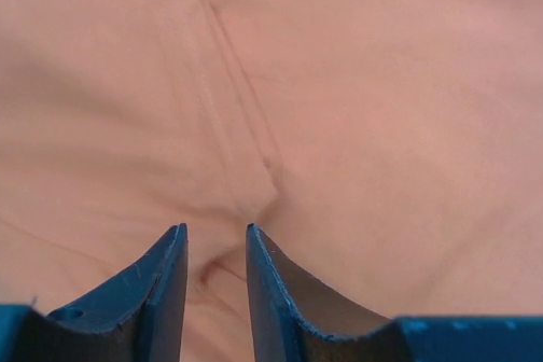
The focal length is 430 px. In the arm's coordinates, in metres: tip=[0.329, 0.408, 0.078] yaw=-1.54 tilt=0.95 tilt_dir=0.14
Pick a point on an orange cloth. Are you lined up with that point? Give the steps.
Orange cloth: pixel (338, 85)
Spot straight below the gripper: (235, 230)
Error right in the image: about 0.050 m
Error up in the image: about 0.069 m
Image right, in the arm's axes = (cos(yaw), sin(yaw)) = (cos(-1.54), sin(-1.54)) = (0.031, -1.000)
Image up, in the arm's axes = (-sin(yaw), cos(yaw)) = (1.000, 0.031)
Move = error right * image right + error up * image up = 0.050 * (0.031, -1.000) + 0.069 * (1.000, 0.031) = (0.071, -0.048) m
Target = tip + move = (0.329, 0.408) + (0.071, -0.048) = (0.400, 0.360) m
Length of the move = sqrt(0.071^2 + (-0.048)^2) = 0.086 m
Lined up (within 0.02 m)? 0.086 >= 0.02, so no
